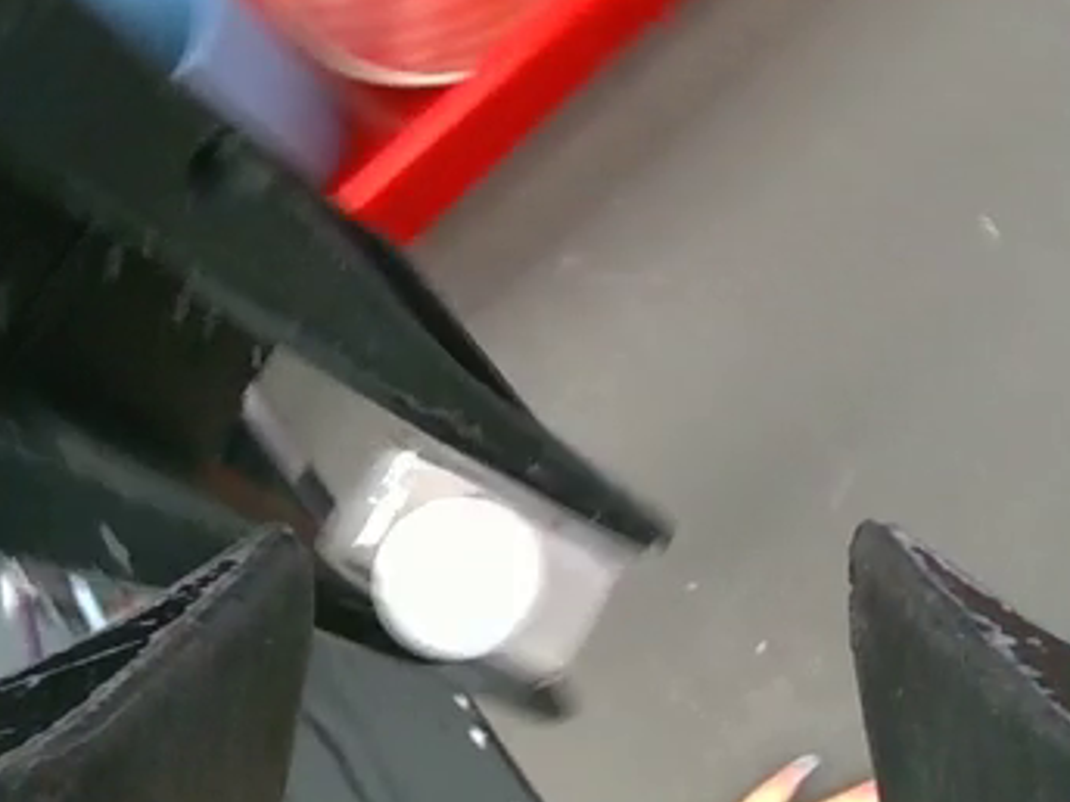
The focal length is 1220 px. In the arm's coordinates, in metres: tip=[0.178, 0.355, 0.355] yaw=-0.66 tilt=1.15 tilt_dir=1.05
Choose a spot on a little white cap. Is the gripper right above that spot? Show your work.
Little white cap: pixel (458, 573)
Spot straight below the gripper: (629, 566)
Error right in the image ≈ -0.017 m
Error up in the image ≈ -0.003 m
Image right, in the arm's axes = (cos(yaw), sin(yaw)) = (cos(-0.66), sin(-0.66)) = (0.790, -0.613)
Image up, in the arm's axes = (-sin(yaw), cos(yaw)) = (0.613, 0.790)
Move = error right × image right + error up × image up = -0.017 × (0.790, -0.613) + (-0.003) × (0.613, 0.790) = (-0.015, 0.008) m
New position = tip + move = (0.178, 0.355) + (-0.015, 0.008) = (0.163, 0.363) m
Length of the move = √((-0.015)² + 0.008²) = 0.017 m
Lined up (within 0.02 m)? 0.017 < 0.02, so yes
